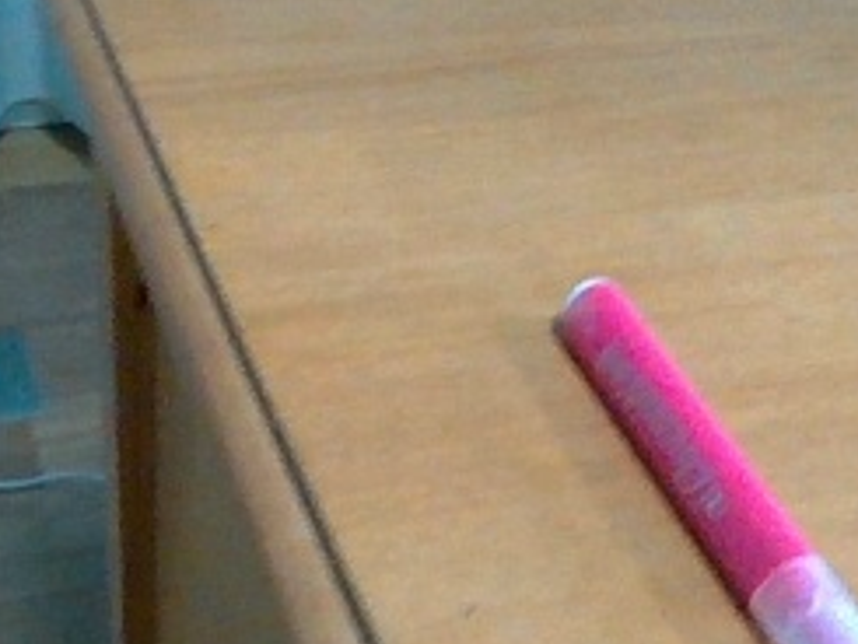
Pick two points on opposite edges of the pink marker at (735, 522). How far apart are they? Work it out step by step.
Real span ≈ 1.8 cm
Endpoints: (702, 546), (777, 494)
Apparent span = √((777 − 702)² + (546 − 494)²) = 91 px
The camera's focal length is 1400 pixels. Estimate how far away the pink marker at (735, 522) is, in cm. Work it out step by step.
Distance = focal length × real span ÷ apparent span = 1400 × 1.8 ÷ 91 = 27.7 cm
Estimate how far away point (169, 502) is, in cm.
63.3
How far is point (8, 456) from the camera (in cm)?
115.4
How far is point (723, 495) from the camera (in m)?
0.291
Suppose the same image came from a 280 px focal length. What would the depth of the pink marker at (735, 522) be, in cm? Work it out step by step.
Distance = focal length × real span ÷ apparent span = 280 × 1.8 ÷ 91 = 5.5 cm
